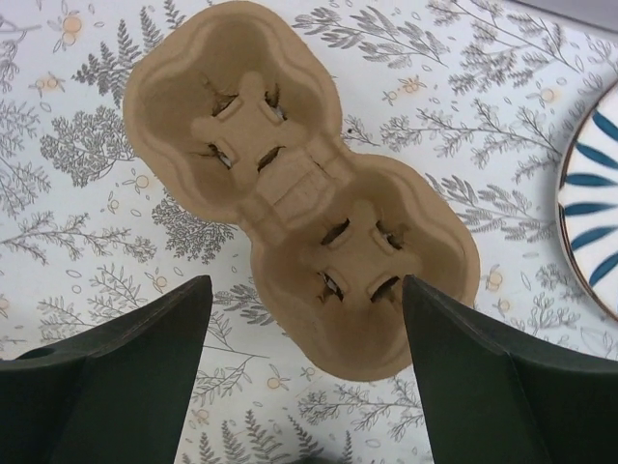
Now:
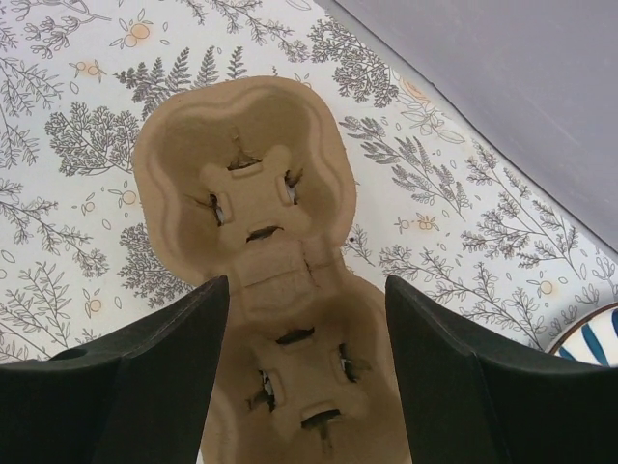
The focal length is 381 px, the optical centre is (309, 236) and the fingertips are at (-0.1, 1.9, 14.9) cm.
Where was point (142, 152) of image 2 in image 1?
[134, 131]
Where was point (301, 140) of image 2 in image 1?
[264, 56]
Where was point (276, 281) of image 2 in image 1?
[297, 188]
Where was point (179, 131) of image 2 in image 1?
[155, 99]
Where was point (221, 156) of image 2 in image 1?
[201, 106]
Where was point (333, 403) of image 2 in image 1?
[390, 273]
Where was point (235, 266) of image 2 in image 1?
[257, 192]
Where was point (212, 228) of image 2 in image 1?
[224, 172]
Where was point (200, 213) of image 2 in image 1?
[207, 163]
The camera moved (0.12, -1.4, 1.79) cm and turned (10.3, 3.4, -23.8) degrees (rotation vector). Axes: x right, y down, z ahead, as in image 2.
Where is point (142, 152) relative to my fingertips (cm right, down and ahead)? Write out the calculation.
Match in image 1: (134, 131)
Lens distortion: small
With the camera's turn undone = (134, 131) rotated by (-10.3, -3.4, 23.8) degrees = (159, 134)
Parallax in y = 134 - 152 = -18 px
Pixels from centre = 134 - 236 = -102 px
Depth = (focal length * move down - pixels from centre * move ahead) / parallax = (381 * (-1.4) - (-102) * 1.79) / (-18) = (-533.4 - (-182.58)) / (-18) = -350.82 / (-18) = 19.5 cm
Right of the camera = (x - centre x) * depth / focal length = (142 - 309) * 19.5 / 381 = -8.5 cm
Down from the camera = (y - centre y) * depth / focal length = (152 - 236) * 19.5 / 381 = -4.3 cm
From the fingertips = (right, down, depth) - fingertips = (-8.5, -4.3, 19.5) - (-0.1, 1.9, 14.9) = (-8.4, -6.2, 4.6) cm
If I closed now, would that point be between the fingertips? no
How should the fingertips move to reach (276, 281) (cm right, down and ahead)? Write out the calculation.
Match in image 1: (297, 188)
Lens distortion: small
With the camera's turn undone = (297, 188) rotated by (-10.3, -3.4, 23.8) degrees = (281, 249)
Parallax in y = 249 - 281 = -32 px
Pixels from centre = 249 - 236 = 13 px
Depth = (focal length * move down - pixels from centre * move ahead) / parallax = (381 * (-1.4) - 13 * 1.79) / (-32) = (-533.4 - 23.27) / (-32) = -556.67 / (-32) = 17.4 cm
Right of the camera = (x - centre x) * depth / focal length = (276 - 309) * 17.4 / 381 = -1.5 cm
Down from the camera = (y - centre y) * depth / focal length = (281 - 236) * 17.4 / 381 = 2.1 cm
From the fingertips = (right, down, depth) - fingertips = (-1.5, 2.1, 17.4) - (-0.1, 1.9, 14.9) = (-1.4, 0.2, 2.5) cm
If I closed now, would that point be between the fingertips? no
